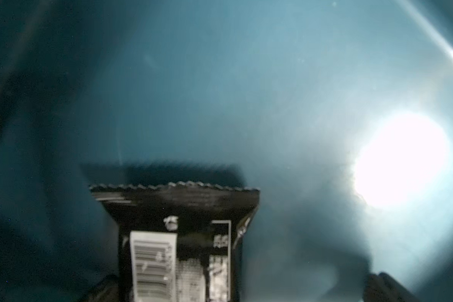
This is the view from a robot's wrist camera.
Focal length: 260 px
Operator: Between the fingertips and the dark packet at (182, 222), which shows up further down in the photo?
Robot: The fingertips.
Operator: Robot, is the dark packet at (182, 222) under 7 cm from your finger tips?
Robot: Yes.
